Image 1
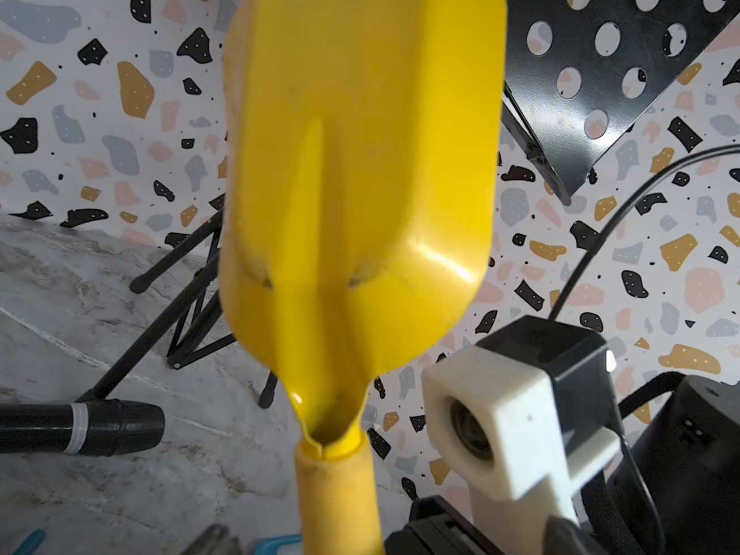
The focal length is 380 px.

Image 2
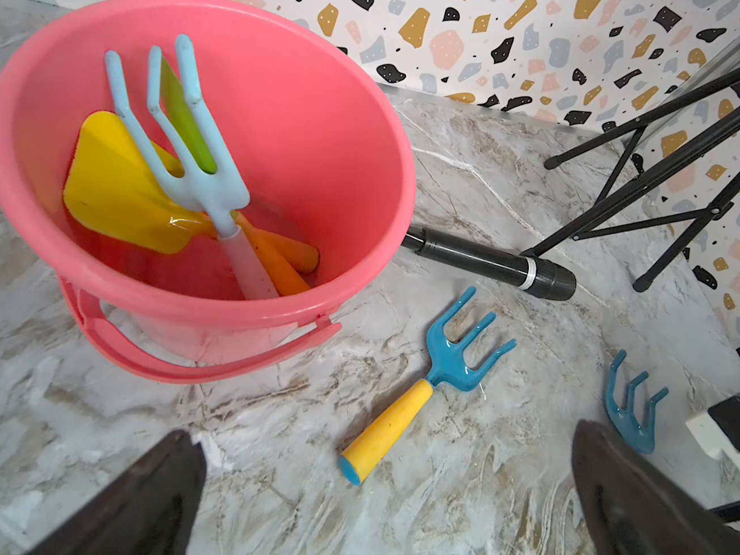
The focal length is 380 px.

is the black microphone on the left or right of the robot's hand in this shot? right
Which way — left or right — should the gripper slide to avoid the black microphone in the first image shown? right
